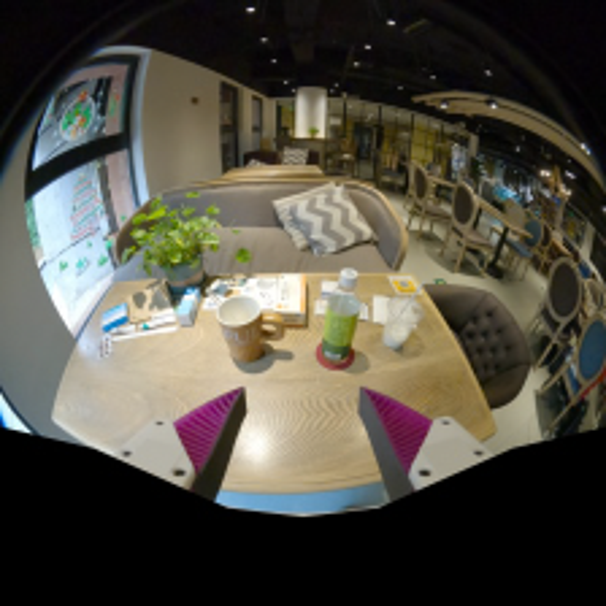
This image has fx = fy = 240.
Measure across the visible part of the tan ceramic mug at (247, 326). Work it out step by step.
Real size ≈ 11.2 cm
Edge pixels: (225, 302), (261, 342)
Size in the image = √((261 − 225)² + (342 − 302)²) = 54 px
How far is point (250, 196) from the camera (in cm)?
144.7
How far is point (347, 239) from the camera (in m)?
1.327
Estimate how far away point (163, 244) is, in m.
0.542
